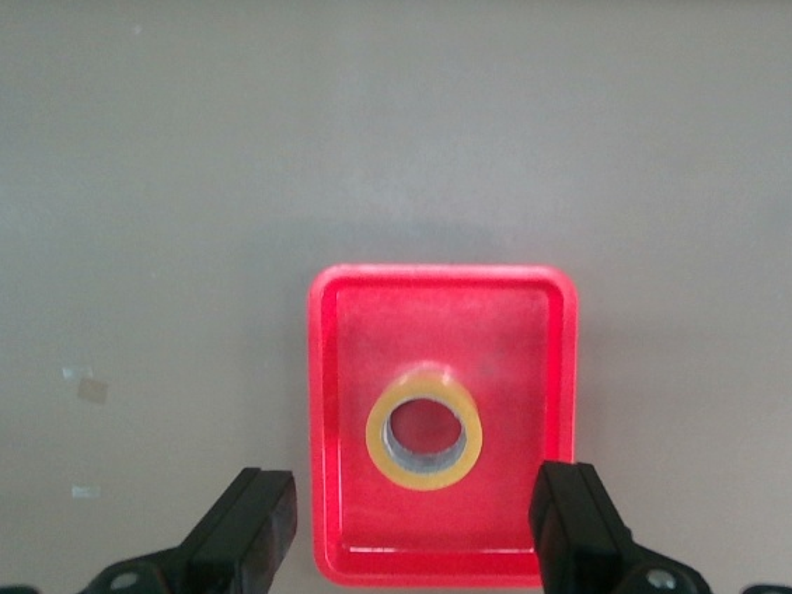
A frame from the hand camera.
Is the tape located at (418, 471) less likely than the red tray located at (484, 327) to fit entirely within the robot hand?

No.

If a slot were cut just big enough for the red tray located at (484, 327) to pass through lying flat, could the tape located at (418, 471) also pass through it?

Yes.

